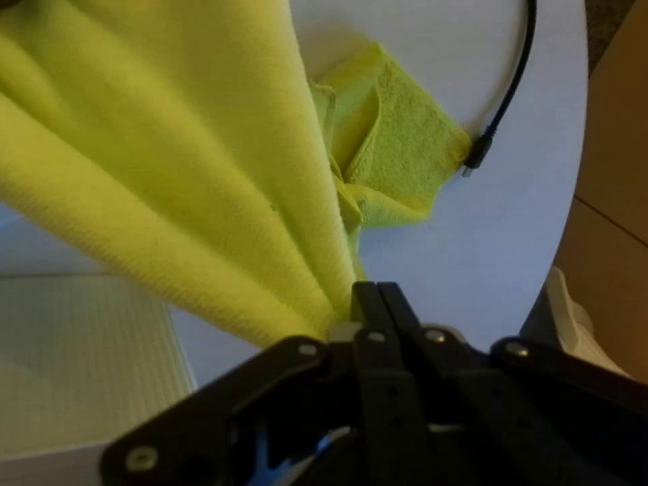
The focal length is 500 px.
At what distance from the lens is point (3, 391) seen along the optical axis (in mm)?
274

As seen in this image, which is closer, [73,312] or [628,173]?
[73,312]

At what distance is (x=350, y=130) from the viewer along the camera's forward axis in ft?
1.262

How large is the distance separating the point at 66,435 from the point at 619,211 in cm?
155.7

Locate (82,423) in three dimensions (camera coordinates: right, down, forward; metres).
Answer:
(-0.138, 0.103, 0.273)

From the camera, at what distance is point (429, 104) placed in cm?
40.1

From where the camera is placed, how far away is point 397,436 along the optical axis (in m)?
0.085

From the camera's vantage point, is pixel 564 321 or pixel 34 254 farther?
pixel 564 321

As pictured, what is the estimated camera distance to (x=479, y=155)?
451 mm

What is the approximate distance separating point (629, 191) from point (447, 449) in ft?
5.164

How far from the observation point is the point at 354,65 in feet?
1.148

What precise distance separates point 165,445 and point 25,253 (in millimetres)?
333

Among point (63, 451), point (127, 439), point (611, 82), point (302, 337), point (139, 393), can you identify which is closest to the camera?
point (127, 439)

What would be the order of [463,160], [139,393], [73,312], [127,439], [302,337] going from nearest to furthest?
[127,439]
[302,337]
[139,393]
[73,312]
[463,160]

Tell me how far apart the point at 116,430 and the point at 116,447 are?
220 millimetres

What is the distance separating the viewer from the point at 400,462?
0.077 metres

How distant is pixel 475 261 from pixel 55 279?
0.433m

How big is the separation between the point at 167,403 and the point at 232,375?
226 mm

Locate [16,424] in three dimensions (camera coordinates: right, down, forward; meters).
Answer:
(-0.169, 0.100, 0.259)

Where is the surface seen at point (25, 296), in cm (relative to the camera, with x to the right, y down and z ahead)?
(-21.8, 3.9, 34.7)

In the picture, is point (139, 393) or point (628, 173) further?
point (628, 173)

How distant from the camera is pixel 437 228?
0.516 m

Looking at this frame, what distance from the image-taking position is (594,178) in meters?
1.511
